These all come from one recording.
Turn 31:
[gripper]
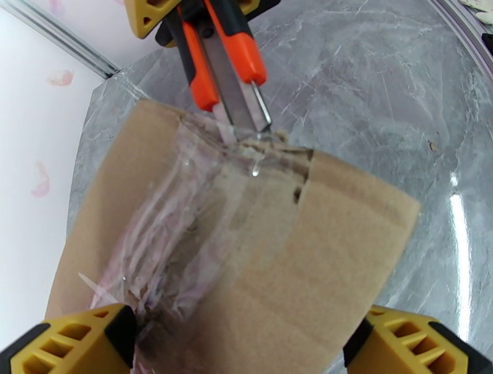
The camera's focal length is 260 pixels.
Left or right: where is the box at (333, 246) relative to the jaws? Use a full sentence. To reach the box at (333, 246), the hand has to go right.
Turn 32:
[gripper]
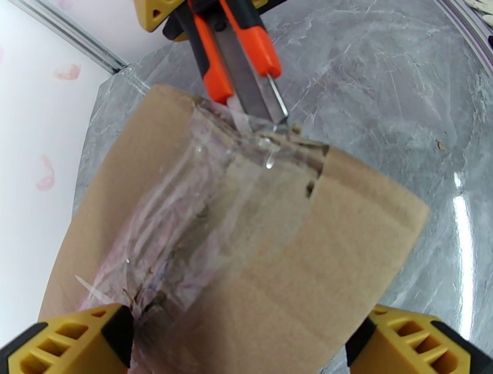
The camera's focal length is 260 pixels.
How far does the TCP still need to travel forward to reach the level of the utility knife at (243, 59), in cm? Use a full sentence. The forward offset of the utility knife at (243, 59) from the gripper's fingertips along the gripper's axis is 4.6cm.
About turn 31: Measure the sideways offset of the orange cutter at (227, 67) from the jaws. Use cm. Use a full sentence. The TCP must translate sideways to align with the orange cutter at (227, 67), by 0.7cm left.
